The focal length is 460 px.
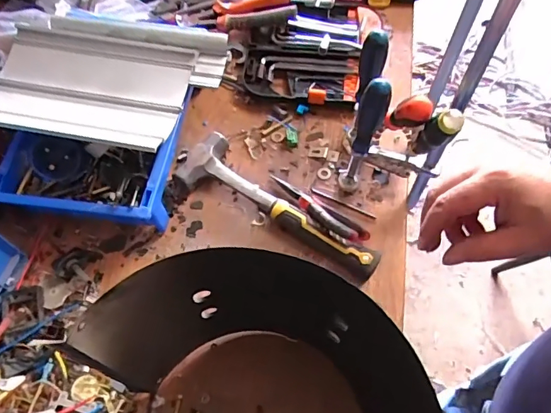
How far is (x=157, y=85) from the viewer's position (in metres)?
0.593

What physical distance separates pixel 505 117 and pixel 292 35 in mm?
944

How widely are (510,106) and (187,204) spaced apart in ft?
3.935

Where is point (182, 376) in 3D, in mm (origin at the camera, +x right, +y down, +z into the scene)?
(-109, 199, 540)

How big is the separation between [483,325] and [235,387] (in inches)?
34.21

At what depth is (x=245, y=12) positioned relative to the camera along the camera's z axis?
2.439ft

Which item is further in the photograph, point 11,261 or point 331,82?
point 331,82

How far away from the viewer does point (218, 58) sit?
62.7cm

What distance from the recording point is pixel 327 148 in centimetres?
67.1

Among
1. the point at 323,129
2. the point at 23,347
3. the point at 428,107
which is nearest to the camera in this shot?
the point at 428,107

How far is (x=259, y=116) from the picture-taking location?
69.9cm

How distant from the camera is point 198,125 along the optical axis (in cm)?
70.9

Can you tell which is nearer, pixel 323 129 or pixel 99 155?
pixel 99 155

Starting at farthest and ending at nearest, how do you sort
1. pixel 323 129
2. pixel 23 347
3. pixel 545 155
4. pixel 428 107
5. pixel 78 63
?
1. pixel 545 155
2. pixel 323 129
3. pixel 78 63
4. pixel 23 347
5. pixel 428 107

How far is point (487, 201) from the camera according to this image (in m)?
0.326

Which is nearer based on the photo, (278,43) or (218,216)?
(218,216)

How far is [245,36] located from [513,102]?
3.431 feet

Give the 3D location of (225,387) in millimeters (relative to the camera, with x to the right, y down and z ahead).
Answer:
(-58, 212, 540)

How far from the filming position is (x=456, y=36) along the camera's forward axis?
19.98 inches

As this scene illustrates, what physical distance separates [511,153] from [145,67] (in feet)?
3.705

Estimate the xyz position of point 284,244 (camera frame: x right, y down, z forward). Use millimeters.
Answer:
(12, 51, 619)

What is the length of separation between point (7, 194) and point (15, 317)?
150mm

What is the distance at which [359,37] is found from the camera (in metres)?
0.733
